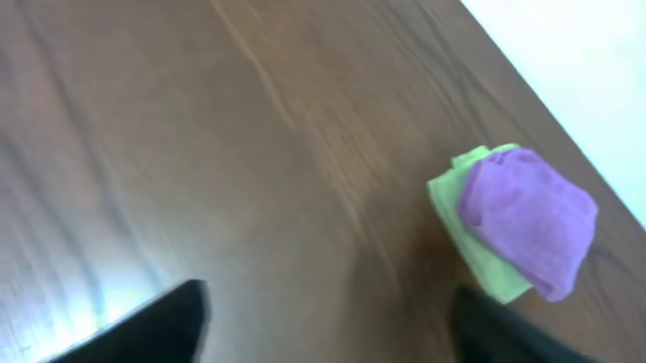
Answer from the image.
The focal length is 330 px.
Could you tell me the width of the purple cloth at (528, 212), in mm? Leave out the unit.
142

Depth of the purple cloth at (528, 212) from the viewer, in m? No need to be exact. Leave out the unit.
0.32

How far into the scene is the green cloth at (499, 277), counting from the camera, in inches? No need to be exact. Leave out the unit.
14

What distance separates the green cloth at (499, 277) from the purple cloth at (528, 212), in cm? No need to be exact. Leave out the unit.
8

